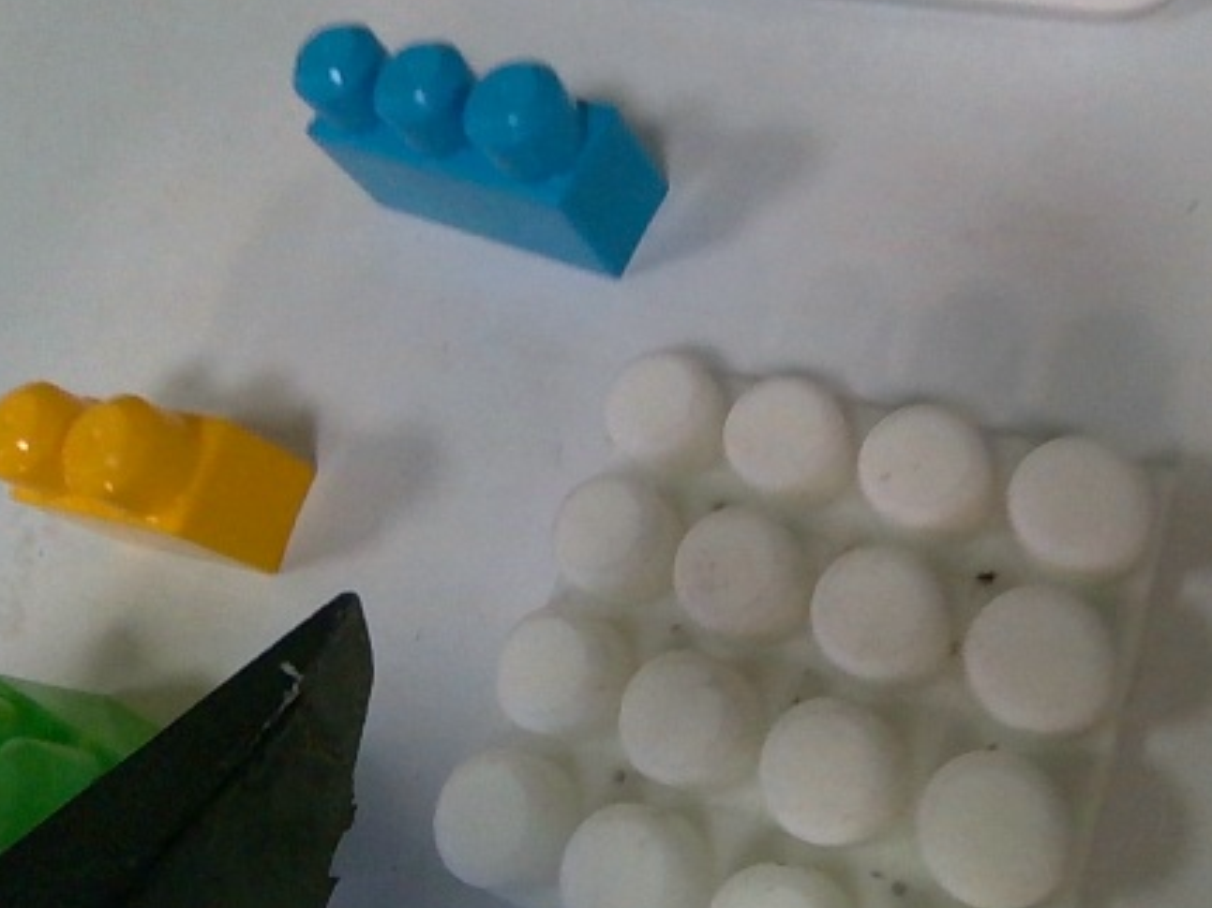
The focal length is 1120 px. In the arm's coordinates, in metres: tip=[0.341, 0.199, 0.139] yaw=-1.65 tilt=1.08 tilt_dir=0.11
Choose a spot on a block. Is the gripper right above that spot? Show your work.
Block: at (496, 156)
Where the gripper would land: (978, 817)
Error right in the image: about -0.094 m
Error up in the image: about 0.149 m
Image right, in the arm's axes = (cos(yaw), sin(yaw)) = (cos(-1.65), sin(-1.65)) = (-0.079, -0.997)
Image up, in the arm's axes = (-sin(yaw), cos(yaw)) = (0.997, -0.079)
Move = error right * image right + error up * image up = -0.094 * (-0.079, -0.997) + 0.149 * (0.997, -0.079) = (0.156, 0.082) m
Target = tip + move = (0.341, 0.199) + (0.156, 0.082) = (0.497, 0.281) m
Length of the move = sqrt(0.156^2 + 0.082^2) = 0.176 m
Lined up (within 0.02 m)? 0.176 >= 0.02, so no
